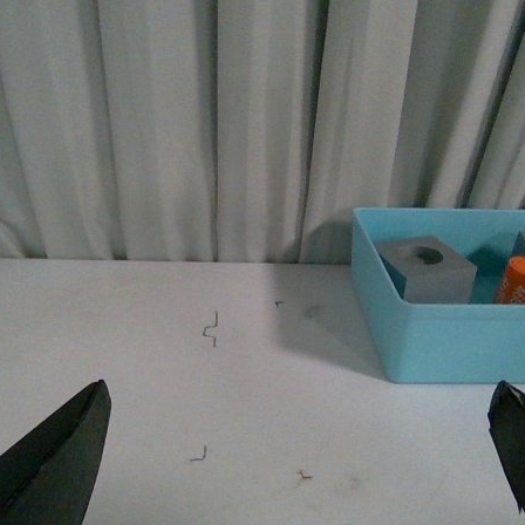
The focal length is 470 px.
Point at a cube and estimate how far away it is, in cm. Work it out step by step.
Location: (427, 270)
Opposite edges: (387, 269), (476, 269)
Size in pixels = 476 - 387 = 89 px
Real size ≈ 9.7 cm
Depth = focal length × real size / size in pixels = 470 × 9.7 / 89 = 51.2 cm
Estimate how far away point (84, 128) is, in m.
0.580
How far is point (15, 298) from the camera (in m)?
0.606
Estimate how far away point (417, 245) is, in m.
0.545
